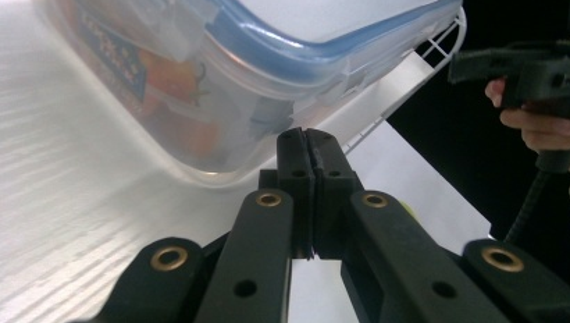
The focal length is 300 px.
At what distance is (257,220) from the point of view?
0.229ft

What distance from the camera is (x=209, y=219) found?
30.6 centimetres

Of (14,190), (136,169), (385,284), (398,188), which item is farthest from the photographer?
(398,188)

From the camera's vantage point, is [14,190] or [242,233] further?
[14,190]

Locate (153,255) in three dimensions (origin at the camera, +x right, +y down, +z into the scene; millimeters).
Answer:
(-26, 19, 60)

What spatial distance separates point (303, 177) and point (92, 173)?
0.874ft

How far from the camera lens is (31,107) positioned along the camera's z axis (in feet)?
0.95

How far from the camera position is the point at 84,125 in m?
0.30

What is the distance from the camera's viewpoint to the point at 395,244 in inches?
2.36

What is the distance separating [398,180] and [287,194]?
47.5 cm

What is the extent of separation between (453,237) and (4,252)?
1.832ft

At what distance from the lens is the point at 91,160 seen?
284 mm

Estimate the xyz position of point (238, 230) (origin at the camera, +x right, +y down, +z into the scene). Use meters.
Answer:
(-0.010, 0.015, 0.066)

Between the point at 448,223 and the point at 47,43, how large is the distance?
0.62 m

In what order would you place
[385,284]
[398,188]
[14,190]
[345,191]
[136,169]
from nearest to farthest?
[385,284] → [345,191] → [14,190] → [136,169] → [398,188]

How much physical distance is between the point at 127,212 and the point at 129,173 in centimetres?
4.1

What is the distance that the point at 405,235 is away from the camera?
62 millimetres

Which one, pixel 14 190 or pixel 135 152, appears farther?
pixel 135 152

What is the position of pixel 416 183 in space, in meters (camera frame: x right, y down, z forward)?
(0.232, 0.038, 0.532)

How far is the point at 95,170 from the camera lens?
0.28 m

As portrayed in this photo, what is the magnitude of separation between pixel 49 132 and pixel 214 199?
0.17 meters

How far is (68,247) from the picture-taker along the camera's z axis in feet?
0.79

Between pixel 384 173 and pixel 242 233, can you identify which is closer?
pixel 242 233
